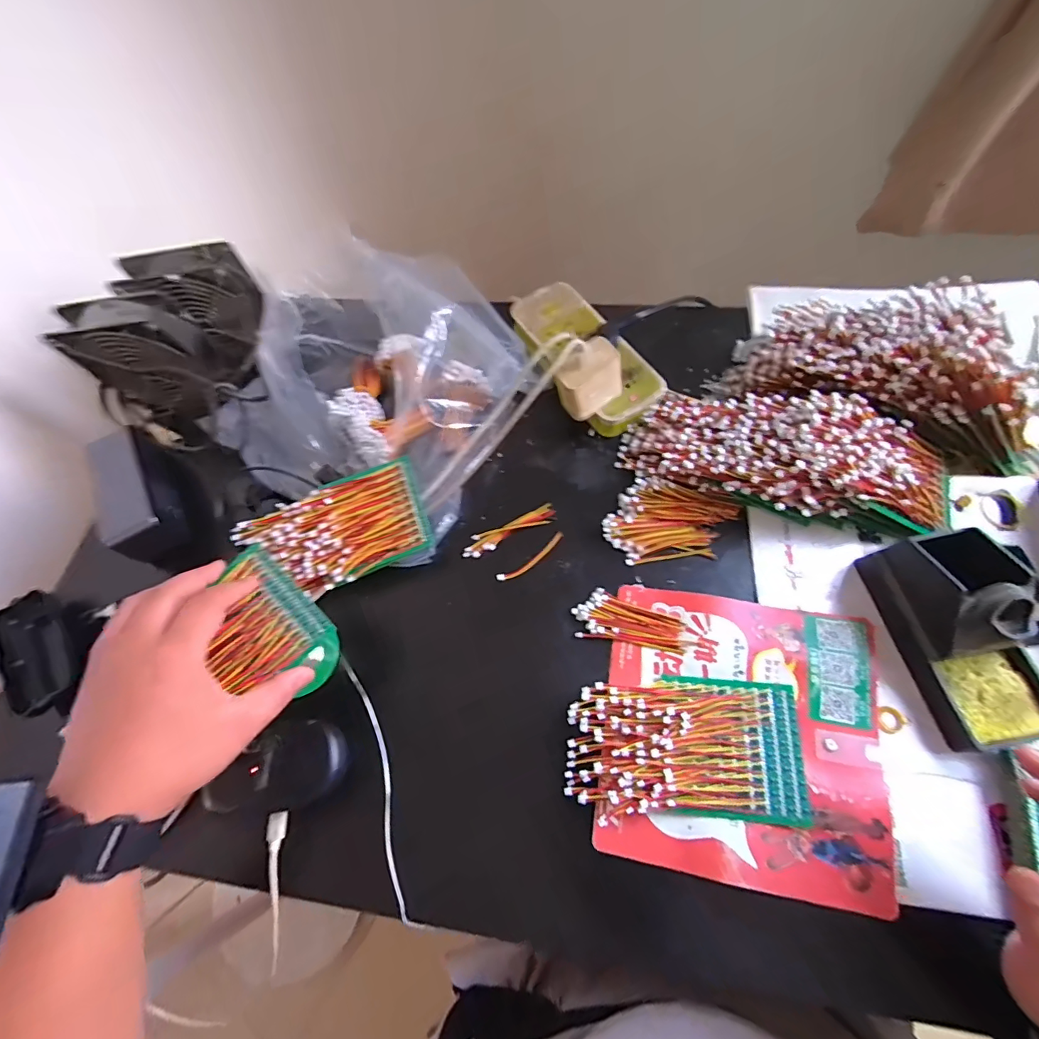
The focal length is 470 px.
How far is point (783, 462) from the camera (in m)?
0.36
